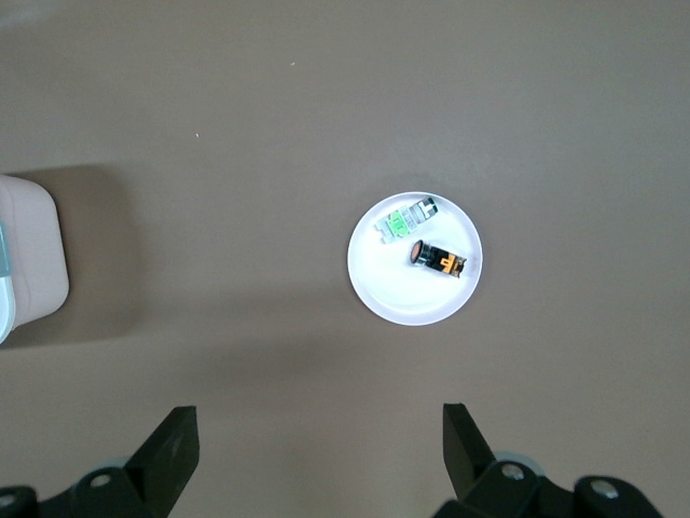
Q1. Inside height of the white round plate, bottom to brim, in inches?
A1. ~0.5 inches

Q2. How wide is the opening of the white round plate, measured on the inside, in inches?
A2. ~6.8 inches

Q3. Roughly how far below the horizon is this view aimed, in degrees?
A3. ~84 degrees

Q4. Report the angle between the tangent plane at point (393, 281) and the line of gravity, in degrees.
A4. ~89 degrees

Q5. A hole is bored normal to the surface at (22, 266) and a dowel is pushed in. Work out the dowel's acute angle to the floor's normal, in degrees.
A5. ~72 degrees

